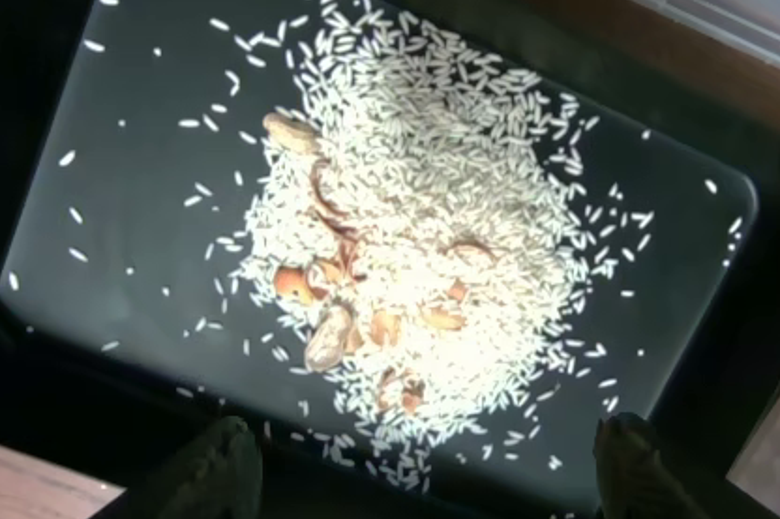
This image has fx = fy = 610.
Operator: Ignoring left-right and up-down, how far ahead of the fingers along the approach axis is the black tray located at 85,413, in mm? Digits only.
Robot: 93
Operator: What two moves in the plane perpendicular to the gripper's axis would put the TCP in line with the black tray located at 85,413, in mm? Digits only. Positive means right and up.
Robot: (-118, -79)
